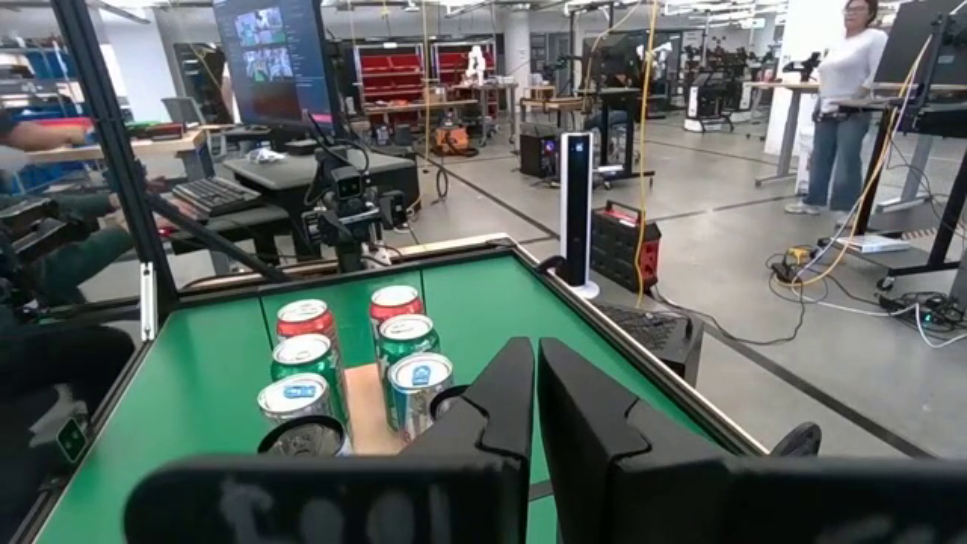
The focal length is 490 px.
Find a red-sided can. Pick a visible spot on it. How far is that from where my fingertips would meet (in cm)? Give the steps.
Where the fingertips would meet: at (538, 358), depth ≈ 10.9 cm
Red-sided can: at (395, 301), depth ≈ 56.9 cm
Forward = object depth − fingertip depth = 56.9 − 10.9 = 46.0 cm
Right of the fingertips ≈ -12.1 cm
Down from the fingertips ≈ 1.3 cm
Total distance = √(forward² + right² + down²) = √(46.0² + (-12.1)² + 1.3²) = 47.6 cm
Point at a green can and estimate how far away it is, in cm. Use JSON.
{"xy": [408, 333], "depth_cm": 49.6}
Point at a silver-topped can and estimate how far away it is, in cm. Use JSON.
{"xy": [420, 375], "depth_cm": 42.5}
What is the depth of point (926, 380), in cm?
197.9
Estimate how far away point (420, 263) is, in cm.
109.7
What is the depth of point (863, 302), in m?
2.603
